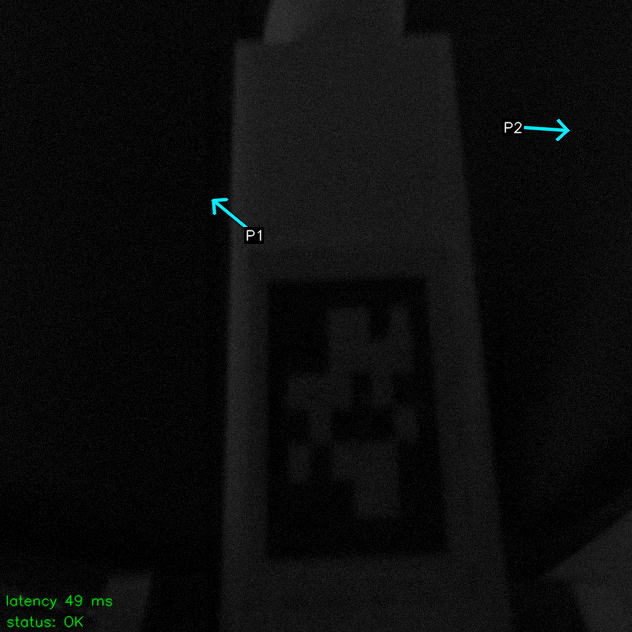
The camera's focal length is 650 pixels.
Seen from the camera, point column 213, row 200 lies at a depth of 27 cm.
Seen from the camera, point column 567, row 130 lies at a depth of 24 cm.
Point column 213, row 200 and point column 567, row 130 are 14 cm apart.
